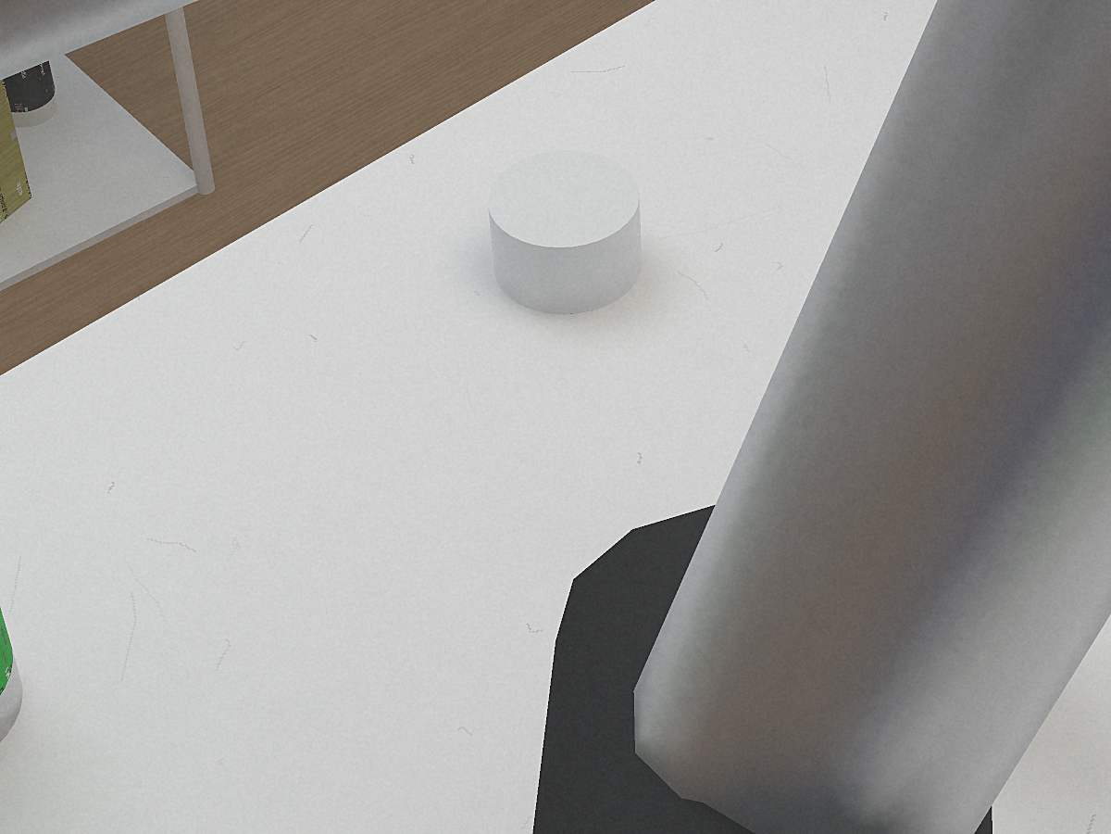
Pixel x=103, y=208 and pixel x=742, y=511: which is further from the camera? Pixel x=103, y=208
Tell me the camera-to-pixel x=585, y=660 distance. 57.1 centimeters
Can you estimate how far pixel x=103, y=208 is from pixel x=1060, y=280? 169.7 centimeters
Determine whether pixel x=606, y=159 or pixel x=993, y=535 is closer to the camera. Pixel x=993, y=535
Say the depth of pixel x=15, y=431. 83.4 centimeters
